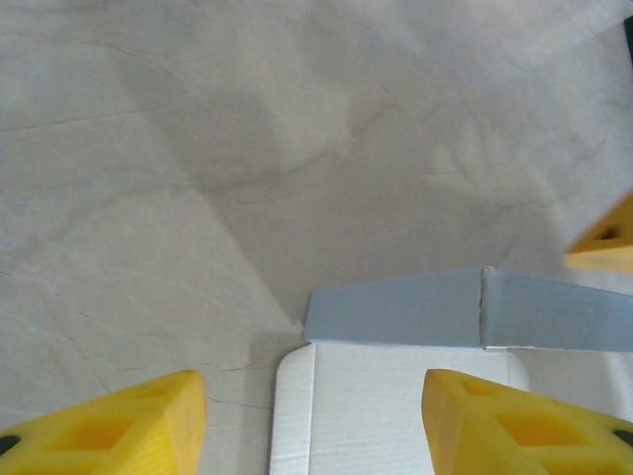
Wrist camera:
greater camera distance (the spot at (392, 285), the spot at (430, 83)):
the spot at (430, 83)
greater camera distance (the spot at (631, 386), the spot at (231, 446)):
the spot at (631, 386)
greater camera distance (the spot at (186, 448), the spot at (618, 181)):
the spot at (618, 181)
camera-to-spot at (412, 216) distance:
319mm
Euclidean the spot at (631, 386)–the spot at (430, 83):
393mm
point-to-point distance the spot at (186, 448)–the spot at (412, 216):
265mm
